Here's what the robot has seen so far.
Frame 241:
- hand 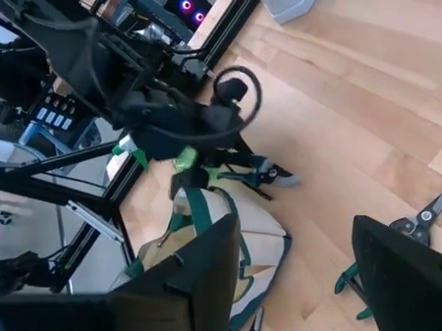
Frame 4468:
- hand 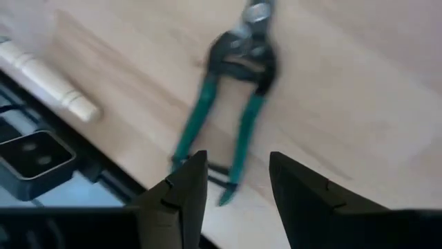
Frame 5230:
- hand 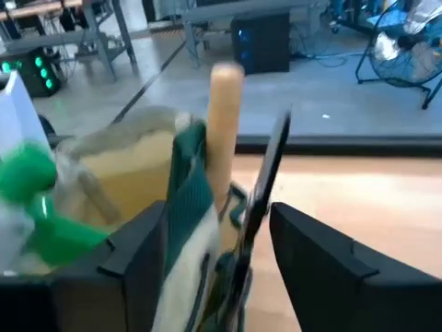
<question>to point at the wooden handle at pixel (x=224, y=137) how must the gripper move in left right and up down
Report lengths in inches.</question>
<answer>right: 0.2; up: 0.4</answer>
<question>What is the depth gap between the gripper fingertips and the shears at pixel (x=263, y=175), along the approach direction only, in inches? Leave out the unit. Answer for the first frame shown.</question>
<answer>14.0</answer>
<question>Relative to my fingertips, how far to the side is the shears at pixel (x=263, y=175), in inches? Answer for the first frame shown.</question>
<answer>left: 0.8</answer>
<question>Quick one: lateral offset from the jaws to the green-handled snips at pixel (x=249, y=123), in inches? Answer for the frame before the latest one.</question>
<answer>right: 0.3</answer>
